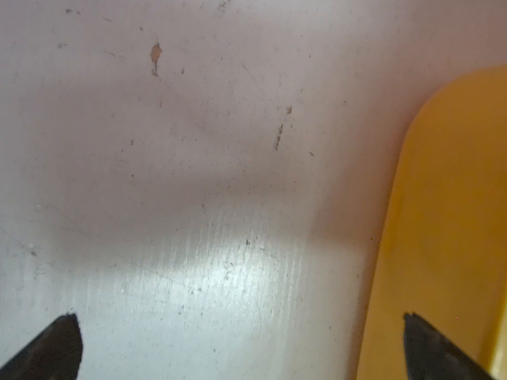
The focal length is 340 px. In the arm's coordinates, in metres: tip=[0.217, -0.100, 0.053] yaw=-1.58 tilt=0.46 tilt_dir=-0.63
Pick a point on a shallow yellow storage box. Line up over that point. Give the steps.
Shallow yellow storage box: at (490, 139)
Where the gripper would land: (206, 268)
Gap right in the picture ~ 0.073 m
Gap up in the picture ~ 0.052 m
Picture right, in the arm's axes = (cos(yaw), sin(yaw)) = (cos(-1.58), sin(-1.58)) = (-0.009, -1.000)
Picture up, in the arm's axes = (-sin(yaw), cos(yaw)) = (1.000, -0.009)
Move = gap right * picture right + gap up * picture up = 0.073 * (-0.009, -1.000) + 0.052 * (1.000, -0.009) = (0.051, -0.073) m
New position = tip + move = (0.217, -0.100) + (0.051, -0.073) = (0.268, -0.173) m
Length of the move = sqrt(0.051**2 + (-0.073)**2) = 0.089 m
Lined up already (within 0.02 m)? 0.089 >= 0.02, so no
